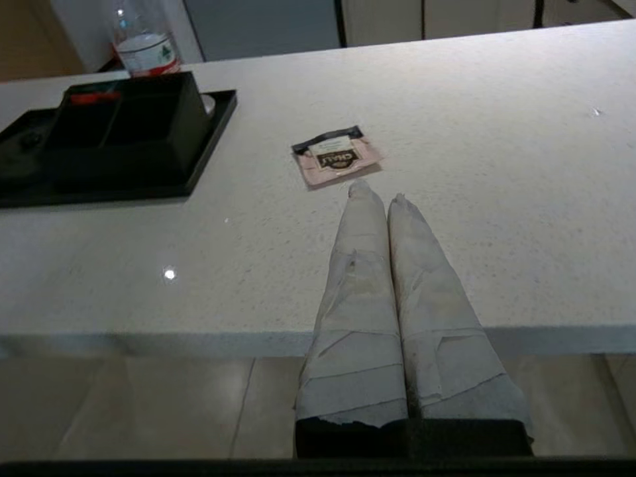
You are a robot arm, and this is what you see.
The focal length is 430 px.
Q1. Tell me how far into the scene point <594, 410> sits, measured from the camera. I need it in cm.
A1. 101 cm

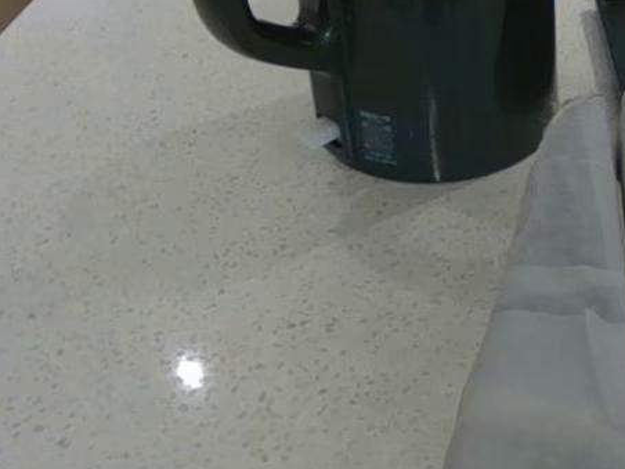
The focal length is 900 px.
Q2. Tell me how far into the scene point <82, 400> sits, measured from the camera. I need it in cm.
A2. 41 cm

